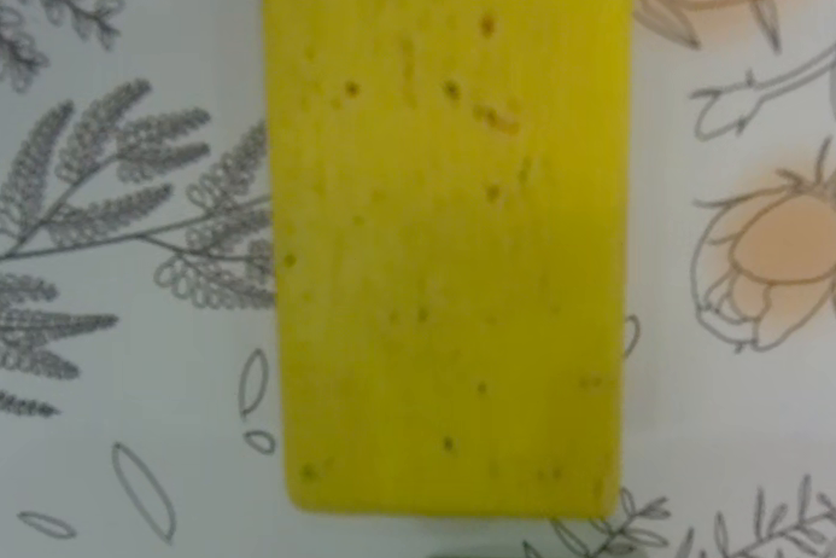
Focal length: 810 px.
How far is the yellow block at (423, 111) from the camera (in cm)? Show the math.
Physical size ≈ 2.9 cm
Opposite edges: (268, 111), (627, 111)
Size in pixels = 627 - 268 = 359 px
Distance from the camera = focal length × physical size / size in pixels = 810 × 2.9 / 359 = 6.5 cm
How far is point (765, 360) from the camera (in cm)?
9.7
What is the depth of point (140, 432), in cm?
10.1
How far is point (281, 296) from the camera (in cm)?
6.8
